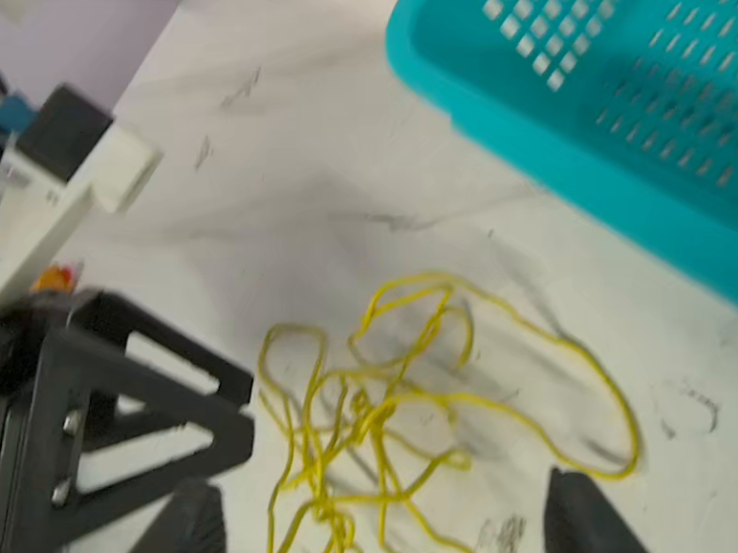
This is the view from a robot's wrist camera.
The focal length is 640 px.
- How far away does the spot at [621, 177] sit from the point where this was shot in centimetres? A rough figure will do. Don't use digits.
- Eighteen centimetres
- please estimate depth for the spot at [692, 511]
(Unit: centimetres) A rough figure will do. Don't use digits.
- Twenty-five centimetres
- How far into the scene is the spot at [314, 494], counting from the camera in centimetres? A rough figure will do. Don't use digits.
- Thirty-four centimetres
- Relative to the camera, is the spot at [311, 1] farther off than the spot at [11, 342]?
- Yes
